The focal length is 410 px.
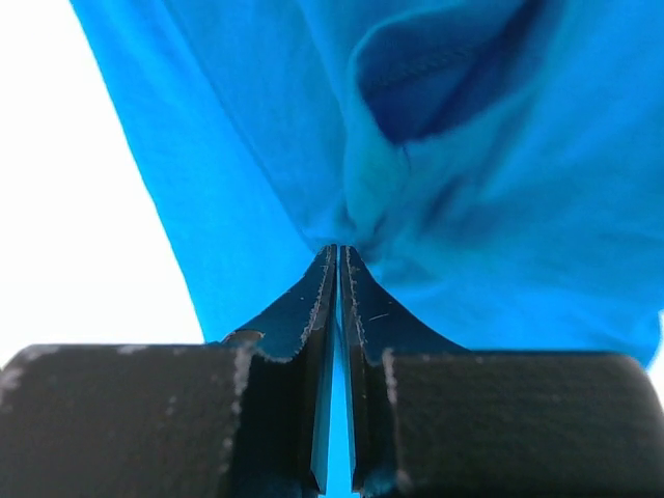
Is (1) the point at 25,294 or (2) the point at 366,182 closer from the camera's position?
(2) the point at 366,182

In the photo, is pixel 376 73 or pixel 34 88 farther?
pixel 34 88

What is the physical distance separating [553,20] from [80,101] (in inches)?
7.87

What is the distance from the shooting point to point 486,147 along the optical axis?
0.410 ft

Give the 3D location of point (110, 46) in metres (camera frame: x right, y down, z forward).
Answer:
(-0.095, -0.087, 0.169)

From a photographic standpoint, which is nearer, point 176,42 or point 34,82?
point 176,42

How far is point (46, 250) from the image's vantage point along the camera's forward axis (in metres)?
0.261

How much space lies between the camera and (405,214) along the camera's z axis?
0.472ft

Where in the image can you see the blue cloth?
[342, 222]

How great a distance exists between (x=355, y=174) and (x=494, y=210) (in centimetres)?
4.8

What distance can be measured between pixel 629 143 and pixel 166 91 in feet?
0.553

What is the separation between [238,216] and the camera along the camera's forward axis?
19.1 cm

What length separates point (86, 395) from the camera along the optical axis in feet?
0.113

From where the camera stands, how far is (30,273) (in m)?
0.282

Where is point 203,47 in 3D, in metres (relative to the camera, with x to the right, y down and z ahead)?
(-0.049, -0.075, 0.148)

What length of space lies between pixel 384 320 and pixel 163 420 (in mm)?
53

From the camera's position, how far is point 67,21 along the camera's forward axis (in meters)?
0.173

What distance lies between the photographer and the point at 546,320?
5.69 inches
